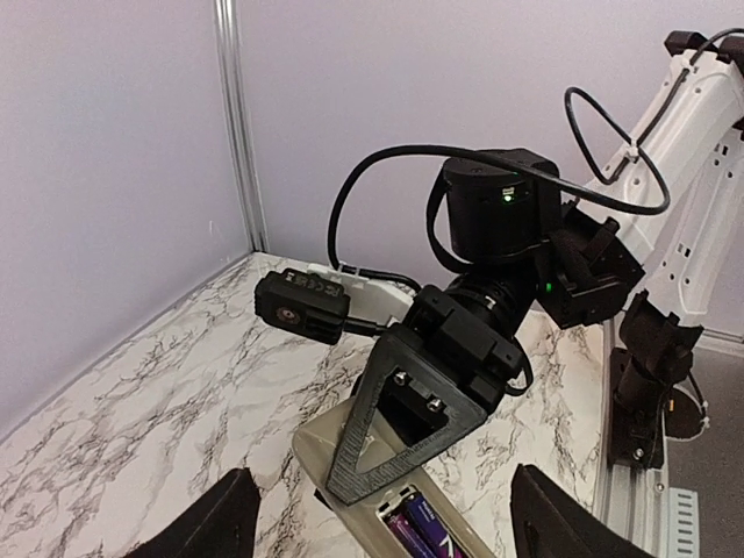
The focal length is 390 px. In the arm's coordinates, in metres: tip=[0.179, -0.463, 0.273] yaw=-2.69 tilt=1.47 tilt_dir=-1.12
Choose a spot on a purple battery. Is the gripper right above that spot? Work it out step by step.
Purple battery: at (396, 522)
Spot straight below the gripper: below the picture
Gap right in the picture ~ 0.004 m
Gap up in the picture ~ 0.030 m
Picture right, in the arm's axes = (cos(yaw), sin(yaw)) = (cos(-2.69), sin(-2.69)) = (-0.900, -0.436)
Picture up, in the arm's axes = (-sin(yaw), cos(yaw)) = (0.436, -0.900)
Move = gap right * picture right + gap up * picture up = 0.004 * (-0.900, -0.436) + 0.030 * (0.436, -0.900) = (0.009, -0.029) m
Goal = tip + move = (0.179, -0.463) + (0.009, -0.029) = (0.188, -0.492) m
Distance to move = sqrt(0.009**2 + (-0.029)**2) = 0.030 m
Lined up (within 0.02 m)? 0.030 >= 0.02, so no
